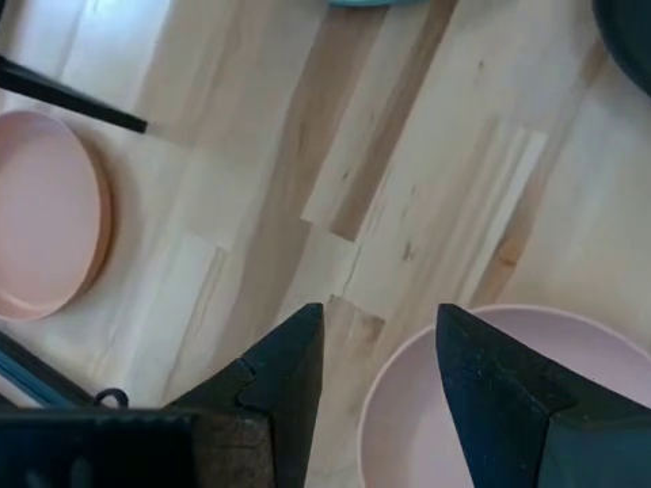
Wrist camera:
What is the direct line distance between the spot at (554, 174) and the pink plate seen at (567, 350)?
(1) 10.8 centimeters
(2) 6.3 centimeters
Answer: 1
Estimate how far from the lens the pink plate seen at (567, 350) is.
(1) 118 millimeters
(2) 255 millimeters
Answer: 2
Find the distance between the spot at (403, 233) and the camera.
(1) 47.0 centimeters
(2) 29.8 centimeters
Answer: 2
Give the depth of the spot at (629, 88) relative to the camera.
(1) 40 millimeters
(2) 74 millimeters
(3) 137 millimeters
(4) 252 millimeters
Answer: 4
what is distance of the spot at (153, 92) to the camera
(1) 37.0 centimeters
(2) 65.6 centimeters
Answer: 1
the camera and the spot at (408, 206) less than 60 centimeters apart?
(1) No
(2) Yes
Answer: 2
